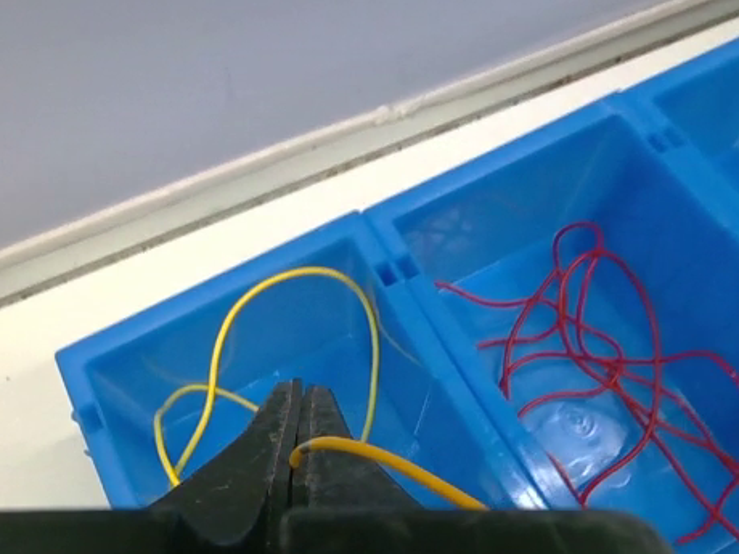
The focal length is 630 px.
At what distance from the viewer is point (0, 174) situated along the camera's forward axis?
0.368 metres

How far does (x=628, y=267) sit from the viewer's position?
0.369m

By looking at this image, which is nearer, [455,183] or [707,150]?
[455,183]

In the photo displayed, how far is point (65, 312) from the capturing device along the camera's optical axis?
0.391m

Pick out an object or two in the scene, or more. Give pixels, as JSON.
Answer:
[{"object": "yellow wire", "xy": [293, 272]}]

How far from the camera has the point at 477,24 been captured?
461 mm

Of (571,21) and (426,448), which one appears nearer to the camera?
(426,448)

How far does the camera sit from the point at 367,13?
0.404m

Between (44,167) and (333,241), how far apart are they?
0.695 ft

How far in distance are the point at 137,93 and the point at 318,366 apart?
0.193 m

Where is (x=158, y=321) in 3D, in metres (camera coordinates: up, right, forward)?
(-0.020, -0.092, 0.269)

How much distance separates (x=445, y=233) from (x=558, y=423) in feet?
0.420

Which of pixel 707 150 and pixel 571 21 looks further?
pixel 571 21

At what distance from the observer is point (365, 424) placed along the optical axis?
0.321 metres

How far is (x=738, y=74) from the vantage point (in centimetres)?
36.7

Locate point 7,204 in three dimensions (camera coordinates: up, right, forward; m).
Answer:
(0.046, -0.231, 0.389)

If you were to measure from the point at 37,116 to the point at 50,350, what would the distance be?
14.0 cm

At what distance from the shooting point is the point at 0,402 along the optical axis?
36.1 cm
